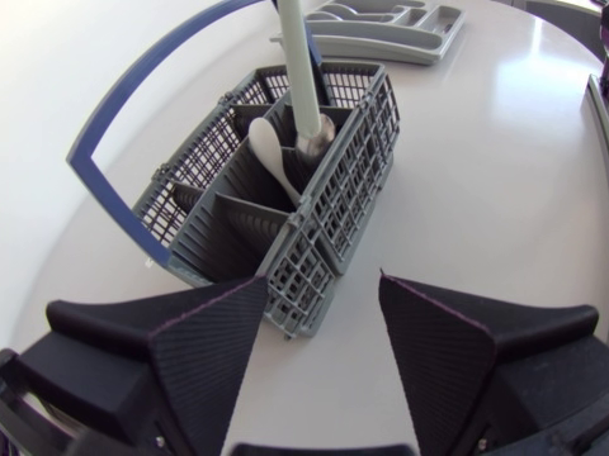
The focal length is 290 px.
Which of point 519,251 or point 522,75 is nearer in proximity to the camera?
point 519,251

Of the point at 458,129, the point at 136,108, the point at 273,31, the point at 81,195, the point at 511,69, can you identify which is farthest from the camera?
the point at 273,31

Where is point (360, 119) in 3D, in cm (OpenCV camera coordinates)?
(4.0, -7.7, 19.1)

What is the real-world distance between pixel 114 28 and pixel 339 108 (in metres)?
0.64

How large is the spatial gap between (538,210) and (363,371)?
8.87 inches

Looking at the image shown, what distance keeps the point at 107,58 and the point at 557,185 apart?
0.85 metres

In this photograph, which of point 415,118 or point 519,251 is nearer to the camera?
point 519,251

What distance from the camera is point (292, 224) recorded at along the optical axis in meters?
0.15

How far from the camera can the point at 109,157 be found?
0.56 meters

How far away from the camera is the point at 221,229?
0.686 ft

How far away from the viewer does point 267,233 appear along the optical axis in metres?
0.20

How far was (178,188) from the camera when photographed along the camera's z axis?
9.31 inches

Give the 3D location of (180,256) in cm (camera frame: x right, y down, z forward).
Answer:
(-8.4, 2.0, 18.3)

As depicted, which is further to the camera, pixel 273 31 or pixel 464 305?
pixel 273 31

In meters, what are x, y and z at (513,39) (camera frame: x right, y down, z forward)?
(0.423, -0.378, 0.374)

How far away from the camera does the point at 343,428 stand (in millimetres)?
184

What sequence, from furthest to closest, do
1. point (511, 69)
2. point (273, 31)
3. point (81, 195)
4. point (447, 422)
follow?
point (273, 31) > point (81, 195) > point (511, 69) > point (447, 422)

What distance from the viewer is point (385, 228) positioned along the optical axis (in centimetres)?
26.6

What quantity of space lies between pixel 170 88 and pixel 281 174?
635 mm

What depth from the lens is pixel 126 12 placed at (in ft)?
1.44

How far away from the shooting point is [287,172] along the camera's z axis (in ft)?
0.73

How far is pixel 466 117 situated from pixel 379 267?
231mm

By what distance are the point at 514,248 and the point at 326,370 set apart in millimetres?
196
